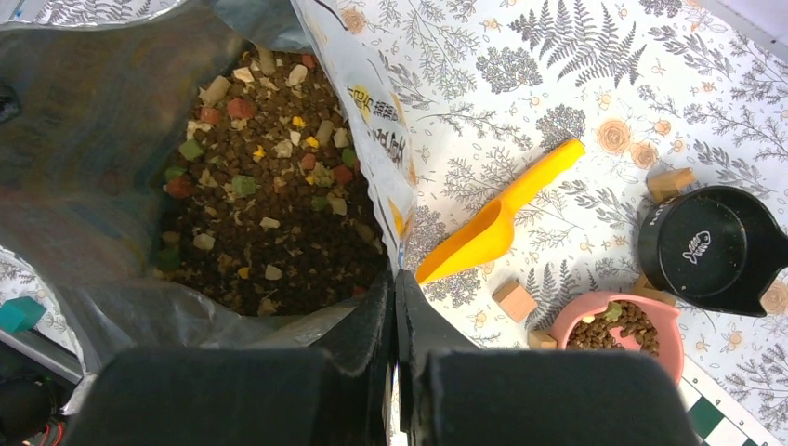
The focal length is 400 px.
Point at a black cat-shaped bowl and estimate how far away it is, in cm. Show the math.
Position in the image: (713, 243)
Edges: (688, 303), (740, 189)
Apparent size = √((740 - 688)² + (303 - 189)²) = 125 px
Actual size ≈ 12.5 cm
Depth = focal length · actual size / apparent size = 400 · 12.5 / 125 = 40.0 cm
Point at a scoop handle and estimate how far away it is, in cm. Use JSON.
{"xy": [516, 197], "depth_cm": 41.2}
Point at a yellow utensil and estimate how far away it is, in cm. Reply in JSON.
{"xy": [482, 239], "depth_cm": 38.7}
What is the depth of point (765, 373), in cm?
45.7
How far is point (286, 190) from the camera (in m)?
0.307
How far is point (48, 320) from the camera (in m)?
0.431
